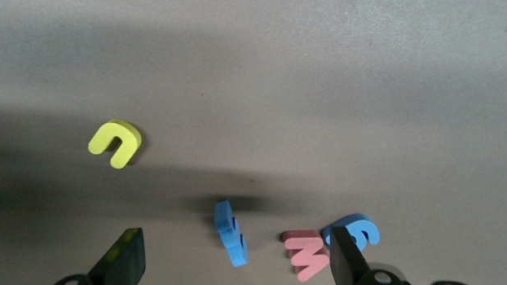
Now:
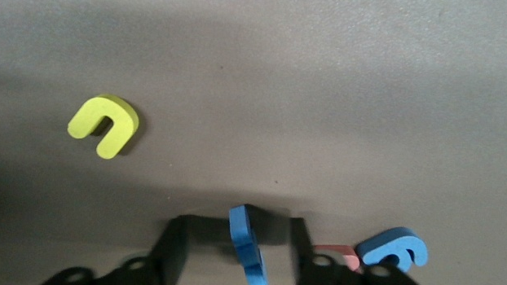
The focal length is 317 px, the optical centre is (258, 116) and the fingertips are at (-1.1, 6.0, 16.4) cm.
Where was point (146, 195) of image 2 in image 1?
[150, 195]
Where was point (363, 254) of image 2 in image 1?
[326, 236]
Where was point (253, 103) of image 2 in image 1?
[235, 113]
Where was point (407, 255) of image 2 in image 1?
[362, 235]
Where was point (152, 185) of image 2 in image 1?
[154, 187]
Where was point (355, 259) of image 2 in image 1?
[320, 240]
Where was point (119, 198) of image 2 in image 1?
[129, 198]
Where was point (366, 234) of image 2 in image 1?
[329, 219]
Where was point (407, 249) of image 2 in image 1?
[361, 231]
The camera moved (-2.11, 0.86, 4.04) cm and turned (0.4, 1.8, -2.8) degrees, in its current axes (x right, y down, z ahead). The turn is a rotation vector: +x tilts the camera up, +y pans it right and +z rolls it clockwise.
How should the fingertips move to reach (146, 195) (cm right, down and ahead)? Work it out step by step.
Match in image 1: (150, 195)
Lens distortion: small
Corrected for the turn = (150, 195) rotated by (-0.4, -1.8, 2.8) degrees = (135, 193)
Disparity in x = 135 − 146 = -11 px
Pixels from centre = 135 − 258 = -123 px
Depth = (focal length × move right − pixels from centre × move ahead) / disparity = (317 × (-2.11) − (-123) × 4.04) / (-11) = (-668.87 − (-496.92)) / (-11) = -171.95 / (-11) = 15.6 cm
Right of the camera = (x − centre x) × depth / focal length = (146 − 258) × 15.6 / 317 = -5.5 cm
Down from the camera = (y − centre y) × depth / focal length = (195 − 116) × 15.6 / 317 = 3.9 cm
From the fingertips = (right, down, depth) − fingertips = (-5.5, 3.9, 15.6) − (-1.1, 6.0, 16.4) = (-4.4, -2.1, -0.8) cm
Between the fingers? no
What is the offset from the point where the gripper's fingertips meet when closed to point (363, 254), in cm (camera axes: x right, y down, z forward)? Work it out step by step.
Match in image 1: (326, 236)
Lens distortion: small
Corrected for the turn = (326, 236) rotated by (-0.4, -1.8, 2.8) degrees = (310, 241)
Disparity in x = 310 − 363 = -53 px
Pixels from centre = 310 − 258 = 52 px
Depth = (focal length × move right − pixels from centre × move ahead) / disparity = (317 × (-2.11) − 52 × 4.04) / (-53) = (-668.87 − 210.08) / (-53) = -878.95 / (-53) = 16.6 cm
Right of the camera = (x − centre x) × depth / focal length = (363 − 258) × 16.6 / 317 = 5.5 cm
Down from the camera = (y − centre y) × depth / focal length = (254 − 116) × 16.6 / 317 = 7.2 cm
From the fingertips = (right, down, depth) − fingertips = (5.5, 7.2, 16.6) − (-1.1, 6.0, 16.4) = (6.6, 1.2, 0.2) cm
Between the fingers? no
